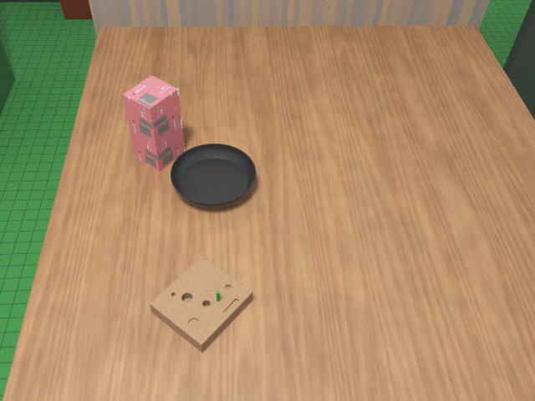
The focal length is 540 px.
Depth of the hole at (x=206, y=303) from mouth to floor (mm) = 13 mm
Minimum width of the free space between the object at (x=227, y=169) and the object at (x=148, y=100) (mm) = 21 mm
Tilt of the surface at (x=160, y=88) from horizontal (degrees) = 0 degrees
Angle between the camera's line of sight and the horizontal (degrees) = 48 degrees
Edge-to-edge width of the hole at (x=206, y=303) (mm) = 10 mm
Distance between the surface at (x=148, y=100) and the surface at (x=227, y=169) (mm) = 171 mm
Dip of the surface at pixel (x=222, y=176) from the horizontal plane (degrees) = 0 degrees
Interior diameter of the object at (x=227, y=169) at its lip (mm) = 131 mm
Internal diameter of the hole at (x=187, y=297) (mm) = 14 mm
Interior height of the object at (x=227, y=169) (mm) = 21 mm
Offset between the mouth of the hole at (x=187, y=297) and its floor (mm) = 13 mm
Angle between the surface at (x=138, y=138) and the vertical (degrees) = 0 degrees
